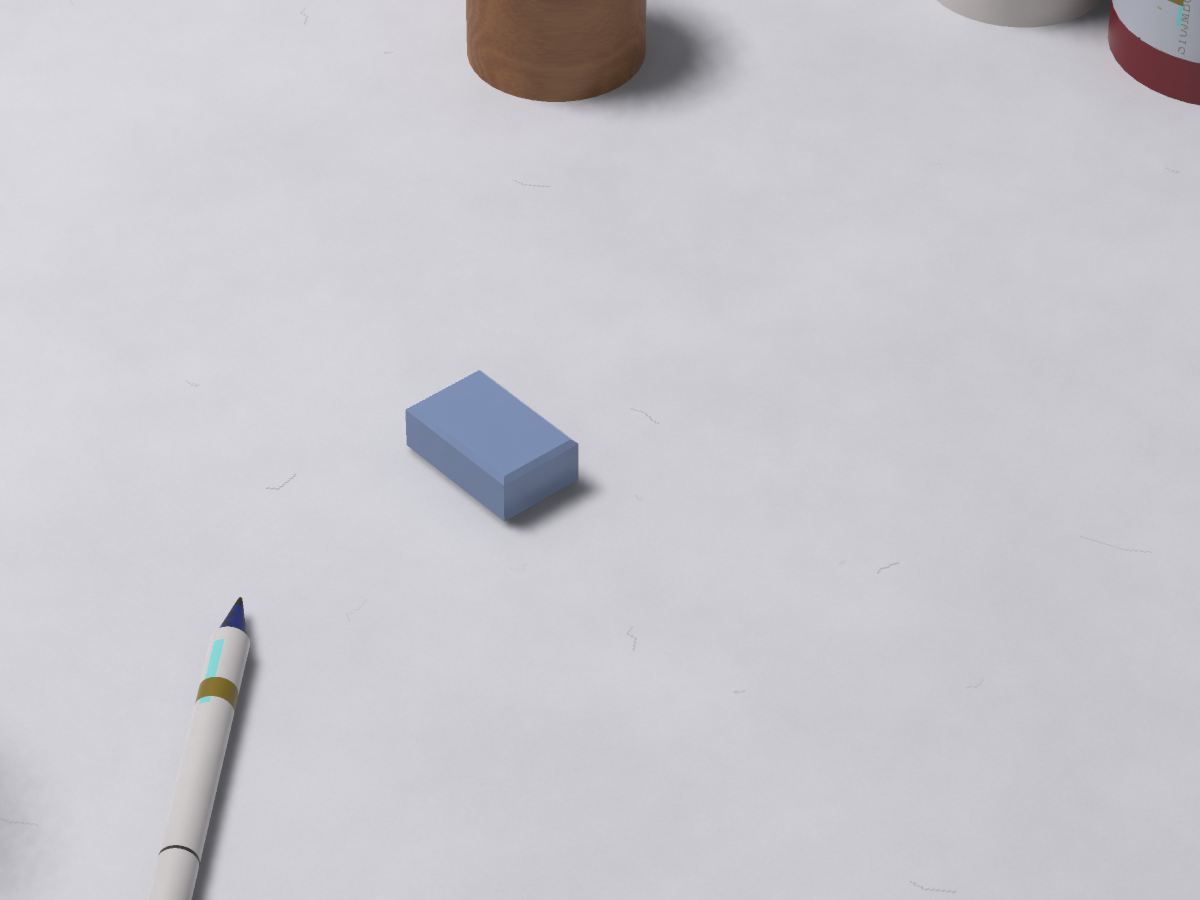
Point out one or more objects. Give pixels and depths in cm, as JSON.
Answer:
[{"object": "block", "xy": [492, 445], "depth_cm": 103.4}]

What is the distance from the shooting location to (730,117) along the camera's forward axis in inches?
46.16

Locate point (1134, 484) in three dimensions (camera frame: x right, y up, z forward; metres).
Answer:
(0.142, -0.009, 1.046)

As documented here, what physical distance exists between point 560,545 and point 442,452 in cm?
4.2

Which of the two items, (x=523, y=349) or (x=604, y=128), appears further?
(x=604, y=128)

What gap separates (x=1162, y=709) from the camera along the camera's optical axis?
0.98m

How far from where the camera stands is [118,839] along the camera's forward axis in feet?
3.10

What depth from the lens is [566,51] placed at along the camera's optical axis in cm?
116.7

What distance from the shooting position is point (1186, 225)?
113.3cm

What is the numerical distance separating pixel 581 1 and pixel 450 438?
7.04 inches

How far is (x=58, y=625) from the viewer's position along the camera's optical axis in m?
1.00

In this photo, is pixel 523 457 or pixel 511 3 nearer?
pixel 523 457

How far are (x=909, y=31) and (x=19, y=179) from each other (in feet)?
0.90

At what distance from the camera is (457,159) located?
1.16 metres

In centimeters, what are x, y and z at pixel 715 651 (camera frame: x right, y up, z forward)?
(2.9, -5.1, 99.7)

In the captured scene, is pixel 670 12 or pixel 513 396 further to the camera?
pixel 670 12

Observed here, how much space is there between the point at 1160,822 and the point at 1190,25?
30.4 cm

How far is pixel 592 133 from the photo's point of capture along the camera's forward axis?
45.91 inches
